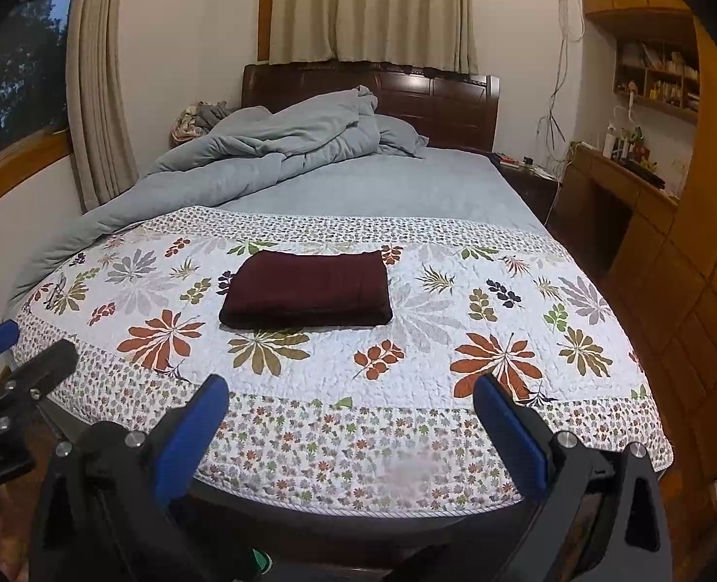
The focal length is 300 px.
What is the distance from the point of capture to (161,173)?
3.102ft

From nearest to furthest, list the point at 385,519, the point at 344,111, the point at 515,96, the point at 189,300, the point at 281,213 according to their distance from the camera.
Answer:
the point at 385,519 < the point at 189,300 < the point at 281,213 < the point at 344,111 < the point at 515,96

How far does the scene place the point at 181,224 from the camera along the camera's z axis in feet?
2.621

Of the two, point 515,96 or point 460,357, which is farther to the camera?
point 515,96

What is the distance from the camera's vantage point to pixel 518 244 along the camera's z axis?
0.725 meters

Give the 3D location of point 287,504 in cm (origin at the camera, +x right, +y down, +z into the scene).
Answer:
(-8.4, 25.5, 28.2)

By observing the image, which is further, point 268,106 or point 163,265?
point 268,106

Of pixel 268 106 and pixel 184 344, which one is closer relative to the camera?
pixel 184 344

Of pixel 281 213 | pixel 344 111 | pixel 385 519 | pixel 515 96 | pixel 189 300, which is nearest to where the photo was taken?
pixel 385 519

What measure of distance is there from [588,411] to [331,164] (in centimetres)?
136.0

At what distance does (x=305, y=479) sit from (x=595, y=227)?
2227 mm

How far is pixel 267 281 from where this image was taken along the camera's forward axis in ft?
1.797

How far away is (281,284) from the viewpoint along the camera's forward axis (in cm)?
54.1

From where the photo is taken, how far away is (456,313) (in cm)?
51.0

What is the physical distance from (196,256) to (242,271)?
0.195 metres

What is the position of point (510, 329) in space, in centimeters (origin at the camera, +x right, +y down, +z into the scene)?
(26.7, 6.6, 47.3)

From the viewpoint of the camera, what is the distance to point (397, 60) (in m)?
1.564

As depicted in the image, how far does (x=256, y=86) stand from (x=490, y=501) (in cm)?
250.5

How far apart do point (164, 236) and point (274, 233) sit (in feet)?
1.143

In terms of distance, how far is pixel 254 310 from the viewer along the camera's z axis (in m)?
0.486

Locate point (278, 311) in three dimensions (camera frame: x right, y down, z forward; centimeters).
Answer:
(-13.5, 3.4, 48.8)

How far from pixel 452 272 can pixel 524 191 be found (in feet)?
5.229

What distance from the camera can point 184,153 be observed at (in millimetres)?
1100
